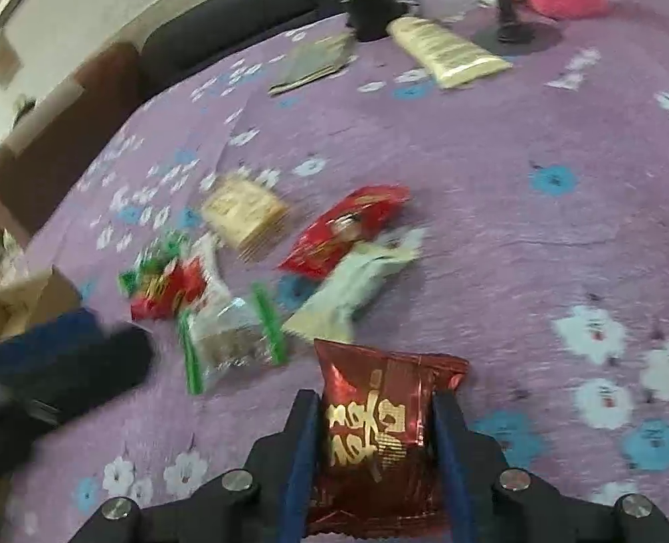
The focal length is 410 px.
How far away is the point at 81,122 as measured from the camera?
1308 mm

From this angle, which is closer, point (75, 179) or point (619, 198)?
point (619, 198)

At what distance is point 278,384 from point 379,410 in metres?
0.066

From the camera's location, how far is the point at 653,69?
0.587 ft

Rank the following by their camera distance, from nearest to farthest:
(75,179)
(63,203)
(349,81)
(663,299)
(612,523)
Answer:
1. (612,523)
2. (663,299)
3. (349,81)
4. (63,203)
5. (75,179)

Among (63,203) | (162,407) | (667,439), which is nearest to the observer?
(667,439)

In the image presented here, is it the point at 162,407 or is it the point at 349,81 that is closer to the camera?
the point at 162,407

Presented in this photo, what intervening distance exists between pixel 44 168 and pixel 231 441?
4.870ft

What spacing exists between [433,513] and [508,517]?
4.5cm

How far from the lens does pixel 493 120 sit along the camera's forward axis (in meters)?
0.212

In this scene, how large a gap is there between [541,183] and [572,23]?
0.733 ft

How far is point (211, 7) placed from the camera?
1256 mm

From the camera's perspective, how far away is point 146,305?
0.216 meters

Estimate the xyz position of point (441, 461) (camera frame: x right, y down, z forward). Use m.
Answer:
(0.026, 0.047, 0.091)

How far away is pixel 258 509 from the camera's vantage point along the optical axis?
71mm

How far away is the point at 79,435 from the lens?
0.201m

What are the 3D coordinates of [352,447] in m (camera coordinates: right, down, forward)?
(0.004, 0.047, 0.104)

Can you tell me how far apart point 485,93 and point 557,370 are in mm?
189

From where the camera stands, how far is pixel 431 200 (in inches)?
7.51

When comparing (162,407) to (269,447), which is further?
(162,407)

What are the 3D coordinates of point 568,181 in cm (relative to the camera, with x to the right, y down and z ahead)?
(10.4, -4.2, 16.2)

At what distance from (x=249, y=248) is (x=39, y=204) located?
1378 mm

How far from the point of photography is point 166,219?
30.3cm
